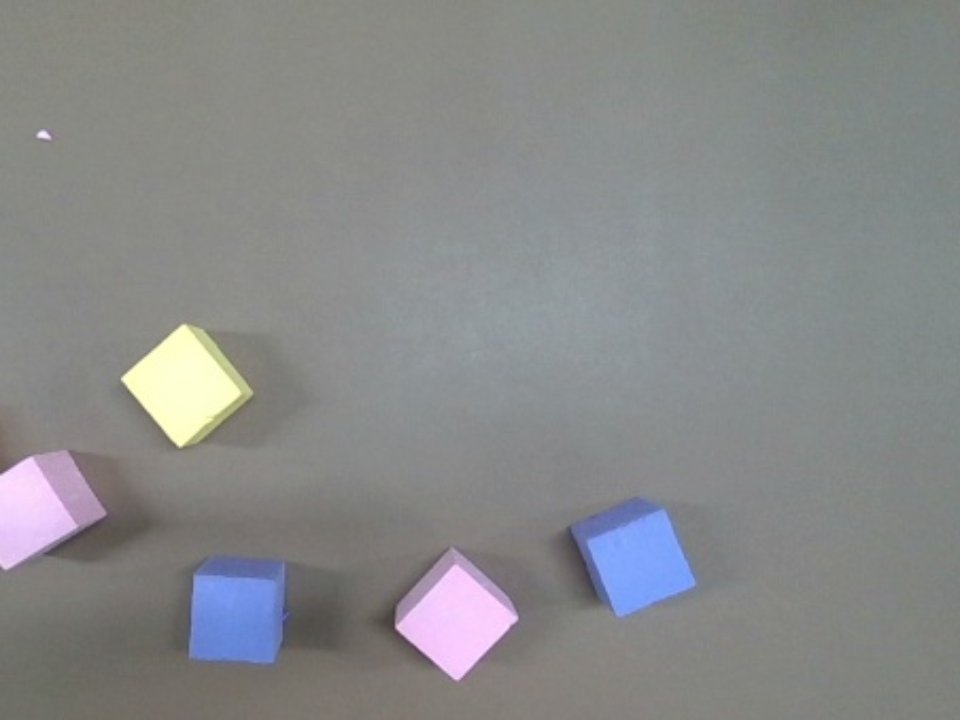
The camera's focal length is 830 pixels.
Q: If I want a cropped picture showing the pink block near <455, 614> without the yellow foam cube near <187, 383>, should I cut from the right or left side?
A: left
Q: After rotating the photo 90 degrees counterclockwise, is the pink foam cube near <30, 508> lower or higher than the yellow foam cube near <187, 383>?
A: lower
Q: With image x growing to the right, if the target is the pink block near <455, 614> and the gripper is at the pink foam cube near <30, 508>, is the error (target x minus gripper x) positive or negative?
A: positive
